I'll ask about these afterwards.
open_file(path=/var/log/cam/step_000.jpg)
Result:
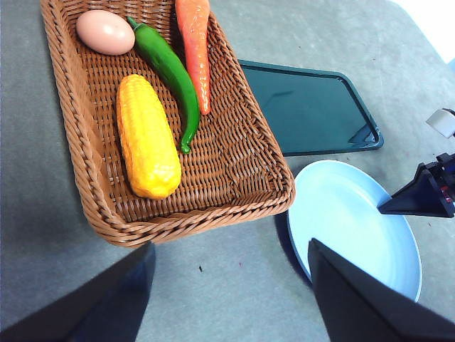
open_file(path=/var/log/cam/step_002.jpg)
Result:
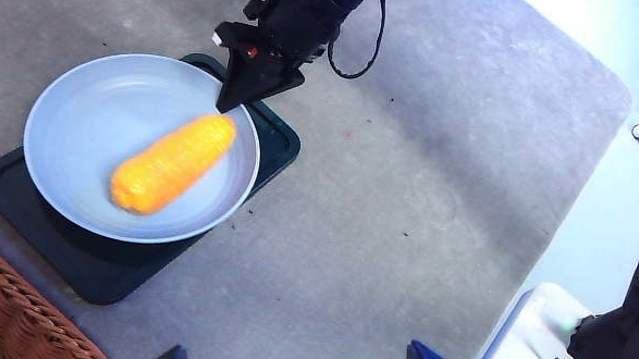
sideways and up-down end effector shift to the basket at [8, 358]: left: 213 millimetres, then down: 138 millimetres
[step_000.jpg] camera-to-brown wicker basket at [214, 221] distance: 267 millimetres
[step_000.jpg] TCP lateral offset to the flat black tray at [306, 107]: right: 117 millimetres
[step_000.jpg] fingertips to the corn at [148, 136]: 193 millimetres
